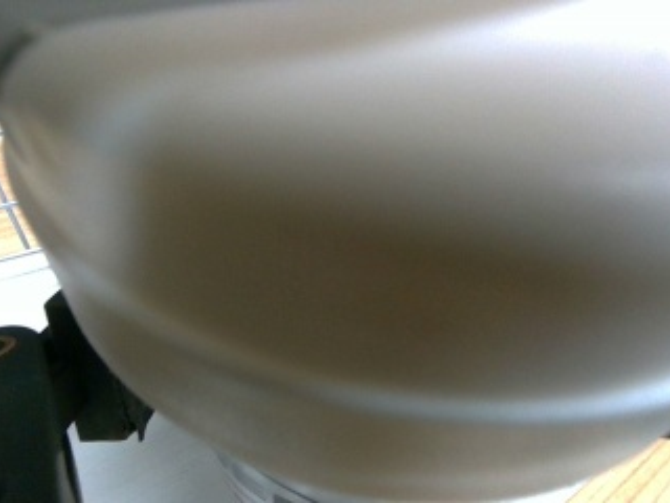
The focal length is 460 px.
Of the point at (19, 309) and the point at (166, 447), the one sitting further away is the point at (19, 309).
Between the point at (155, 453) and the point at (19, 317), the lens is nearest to the point at (155, 453).
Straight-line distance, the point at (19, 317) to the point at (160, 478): 8 cm.
